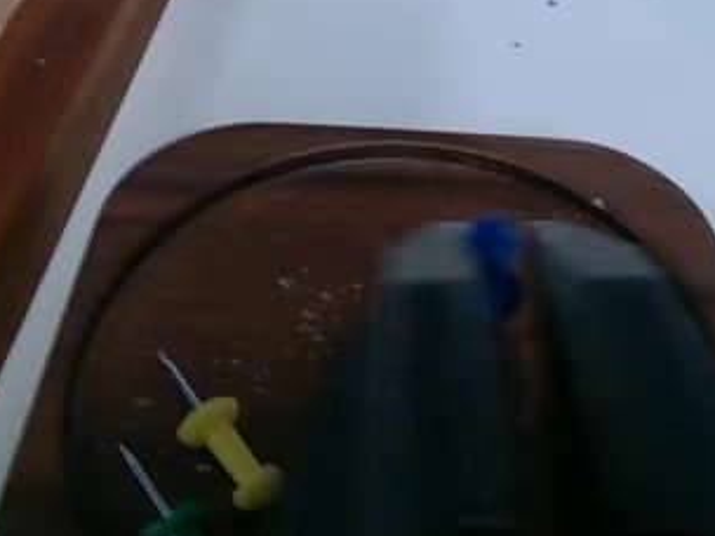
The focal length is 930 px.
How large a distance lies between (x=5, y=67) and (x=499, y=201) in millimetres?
86

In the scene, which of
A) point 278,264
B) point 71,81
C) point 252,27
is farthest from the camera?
point 252,27

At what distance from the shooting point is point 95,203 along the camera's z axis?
0.154 metres

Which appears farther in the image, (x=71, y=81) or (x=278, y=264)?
(x=71, y=81)

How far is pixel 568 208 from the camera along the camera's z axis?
0.463ft

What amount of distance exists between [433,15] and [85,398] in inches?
4.16

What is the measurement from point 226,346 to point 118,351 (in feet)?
0.046

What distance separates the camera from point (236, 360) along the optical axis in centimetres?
12.3

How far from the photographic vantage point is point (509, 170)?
0.475 ft

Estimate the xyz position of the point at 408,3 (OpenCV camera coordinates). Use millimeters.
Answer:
(10, -54, 185)

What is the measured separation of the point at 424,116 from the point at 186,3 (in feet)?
0.186

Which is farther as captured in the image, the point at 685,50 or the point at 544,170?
the point at 685,50

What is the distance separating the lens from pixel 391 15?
18.2 centimetres

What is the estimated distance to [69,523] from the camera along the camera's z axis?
108 millimetres

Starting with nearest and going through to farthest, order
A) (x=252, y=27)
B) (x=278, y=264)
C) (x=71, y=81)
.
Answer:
(x=278, y=264) < (x=71, y=81) < (x=252, y=27)

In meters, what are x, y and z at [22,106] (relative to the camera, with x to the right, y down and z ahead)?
(-0.054, -0.026, 0.149)

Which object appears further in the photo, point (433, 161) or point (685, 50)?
point (685, 50)

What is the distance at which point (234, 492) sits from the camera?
0.112m

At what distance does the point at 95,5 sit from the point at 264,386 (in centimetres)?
8.6

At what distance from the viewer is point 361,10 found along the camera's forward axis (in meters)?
0.182

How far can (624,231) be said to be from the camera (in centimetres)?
13.7

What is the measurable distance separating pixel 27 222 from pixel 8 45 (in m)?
0.041

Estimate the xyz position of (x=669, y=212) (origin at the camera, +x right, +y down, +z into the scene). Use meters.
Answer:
(0.047, -0.008, 0.139)
